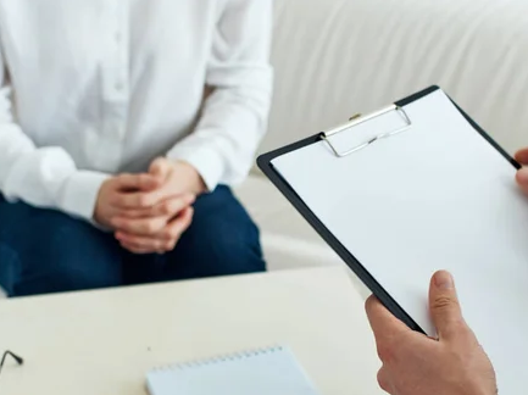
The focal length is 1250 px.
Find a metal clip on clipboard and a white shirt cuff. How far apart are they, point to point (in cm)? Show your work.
Metal clip on clipboard: at (365, 120), depth: about 127.3 cm
White shirt cuff: at (201, 162), depth: about 164.4 cm
Gap in the image plane: about 19.3 cm
Depth gap = 164.4 - 127.3 = 37.1 cm
Straight-line distance = sqrt(gap in the image plane^2 + depth gap^2) = sqrt(19.3^2 + 37.1^2) = 41.8 cm
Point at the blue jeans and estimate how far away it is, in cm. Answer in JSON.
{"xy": [100, 255], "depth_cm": 161.3}
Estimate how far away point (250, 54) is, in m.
1.738
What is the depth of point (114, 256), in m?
1.641
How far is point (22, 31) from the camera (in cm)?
158.1
